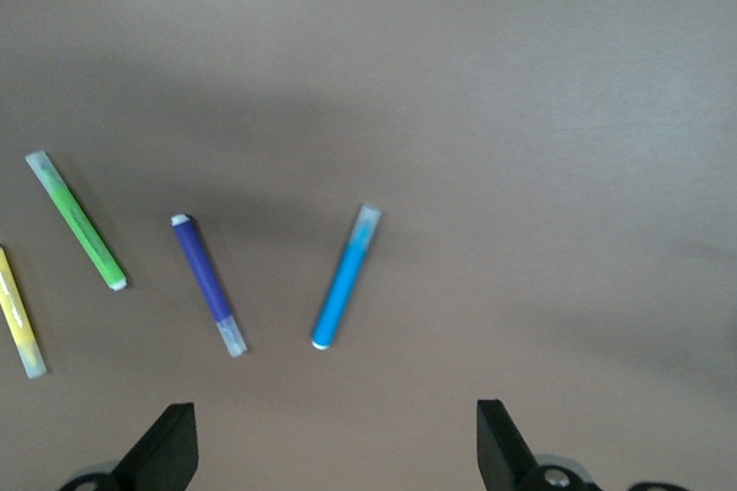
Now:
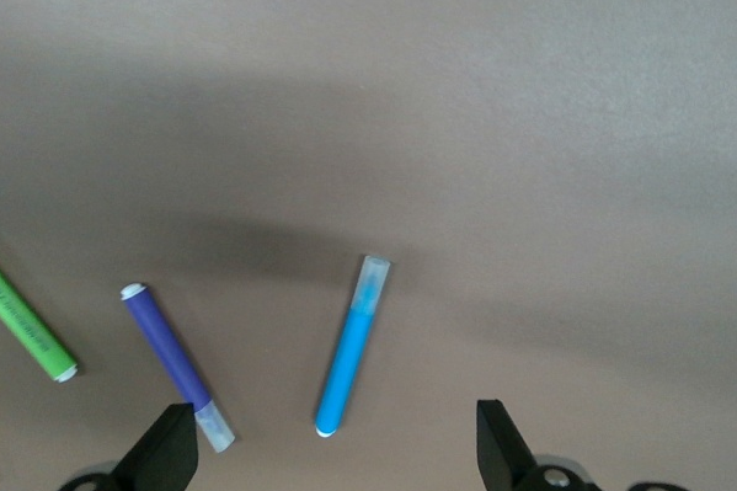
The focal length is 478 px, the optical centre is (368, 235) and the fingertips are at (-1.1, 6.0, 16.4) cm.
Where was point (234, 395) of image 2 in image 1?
[250, 312]
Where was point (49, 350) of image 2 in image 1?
[107, 263]
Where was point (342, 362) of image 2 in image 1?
[338, 287]
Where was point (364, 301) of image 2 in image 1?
[359, 239]
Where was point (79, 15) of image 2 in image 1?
[165, 7]
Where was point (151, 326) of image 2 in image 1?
[191, 250]
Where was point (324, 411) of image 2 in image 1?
[320, 329]
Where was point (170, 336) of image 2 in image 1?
[205, 259]
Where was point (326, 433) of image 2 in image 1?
[321, 346]
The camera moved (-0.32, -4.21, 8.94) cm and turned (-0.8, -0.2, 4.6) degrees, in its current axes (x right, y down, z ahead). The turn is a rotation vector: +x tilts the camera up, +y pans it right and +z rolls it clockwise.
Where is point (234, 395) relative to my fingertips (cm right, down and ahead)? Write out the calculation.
Match in image 1: (250, 312)
Lens distortion: small
Without the rotation = (250, 312) rotated by (0.8, 0.2, -4.6) degrees = (258, 314)
Parallax in y = 314 − 395 = -81 px
Pixels from centre = 314 − 235 = 79 px
Depth = (focal length × move down − pixels from centre × move ahead) ÷ parallax = (478 × (-4.21) − 79 × 8.94) ÷ (-81) = (-2012.38 − 706.26) ÷ (-81) = -2718.64 ÷ (-81) = 33.6 cm
Right of the camera = (x − centre x) × depth ÷ focal length = (234 − 368) × 33.6 ÷ 478 = -9.4 cm
Down from the camera = (y − centre y) × depth ÷ focal length = (395 − 235) × 33.6 ÷ 478 = 11.2 cm
From the fingertips = (right, down, depth) − fingertips = (-9.4, 11.2, 33.6) − (-1.1, 6.0, 16.4) = (-8.3, 5.2, 17.2) cm
Between the fingers? no
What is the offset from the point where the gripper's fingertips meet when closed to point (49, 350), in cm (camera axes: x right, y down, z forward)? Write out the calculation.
Match in image 1: (107, 263)
Lens distortion: small
Without the rotation = (107, 263) rotated by (0.8, 0.2, -4.6) degrees = (112, 277)
Parallax in y = 277 − 350 = -73 px
Pixels from centre = 277 − 235 = 42 px
Depth = (focal length × move down − pixels from centre × move ahead) ÷ parallax = (478 × (-4.21) − 42 × 8.94) ÷ (-73) = (-2012.38 − 375.48) ÷ (-73) = -2387.86 ÷ (-73) = 32.7 cm
Right of the camera ≈ -22.1 cm
Down from the camera ≈ 7.9 cm
From the fingertips = (right, down, depth) − fingertips = (-22.1, 7.9, 32.7) − (-1.1, 6.0, 16.4) = (-21.0, 1.9, 16.3) cm
Between the fingers? no
